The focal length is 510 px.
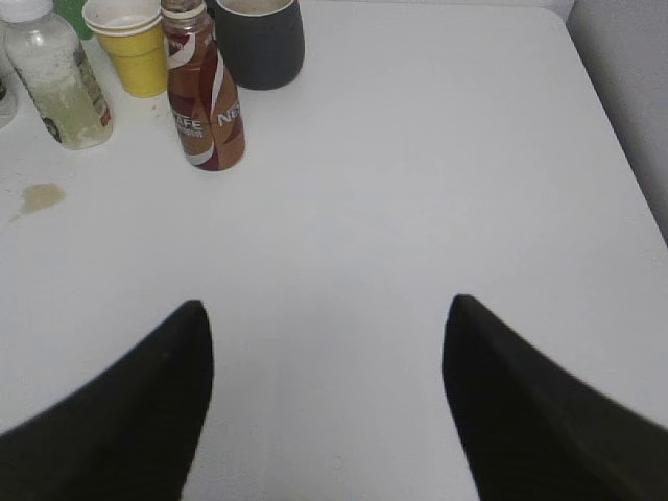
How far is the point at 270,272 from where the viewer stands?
1.300 feet

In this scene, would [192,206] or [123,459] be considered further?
[192,206]

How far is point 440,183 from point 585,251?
128mm

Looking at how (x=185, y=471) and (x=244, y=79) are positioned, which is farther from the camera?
(x=244, y=79)

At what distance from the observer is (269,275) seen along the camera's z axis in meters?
0.395

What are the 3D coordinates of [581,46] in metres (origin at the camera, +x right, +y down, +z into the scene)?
(0.293, -0.221, 0.616)

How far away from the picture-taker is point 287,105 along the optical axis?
1.690ft

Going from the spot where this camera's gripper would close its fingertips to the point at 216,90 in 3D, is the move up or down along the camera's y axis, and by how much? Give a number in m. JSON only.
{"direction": "up", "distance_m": 0.137}

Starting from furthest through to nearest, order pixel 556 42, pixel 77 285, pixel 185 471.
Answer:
pixel 556 42
pixel 77 285
pixel 185 471

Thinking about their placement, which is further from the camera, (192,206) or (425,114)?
(425,114)

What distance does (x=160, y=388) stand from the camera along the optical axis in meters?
0.088

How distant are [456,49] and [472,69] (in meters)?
0.038

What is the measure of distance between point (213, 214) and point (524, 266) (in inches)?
10.06

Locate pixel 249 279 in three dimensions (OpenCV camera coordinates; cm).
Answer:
(-6.6, 3.7, 39.2)

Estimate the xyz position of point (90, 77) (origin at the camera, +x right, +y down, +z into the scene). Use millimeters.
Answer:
(-211, -132, 443)

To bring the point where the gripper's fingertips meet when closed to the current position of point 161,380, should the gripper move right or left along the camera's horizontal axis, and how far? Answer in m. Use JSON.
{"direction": "left", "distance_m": 0.029}

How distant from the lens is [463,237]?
41.8cm

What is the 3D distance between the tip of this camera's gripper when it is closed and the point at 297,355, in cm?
24.4

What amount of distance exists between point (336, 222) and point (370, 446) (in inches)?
6.96

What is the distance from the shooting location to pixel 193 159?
1.498 feet

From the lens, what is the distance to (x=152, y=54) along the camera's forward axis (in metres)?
0.491

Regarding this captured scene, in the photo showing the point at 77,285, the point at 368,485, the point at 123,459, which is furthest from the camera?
the point at 77,285

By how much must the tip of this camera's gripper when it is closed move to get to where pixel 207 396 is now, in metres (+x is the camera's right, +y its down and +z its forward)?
(-0.028, 0.011, -0.006)

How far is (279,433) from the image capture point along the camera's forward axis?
1.068 feet

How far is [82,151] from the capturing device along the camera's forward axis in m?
0.473

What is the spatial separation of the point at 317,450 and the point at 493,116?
0.354 metres

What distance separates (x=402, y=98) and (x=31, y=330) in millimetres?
383
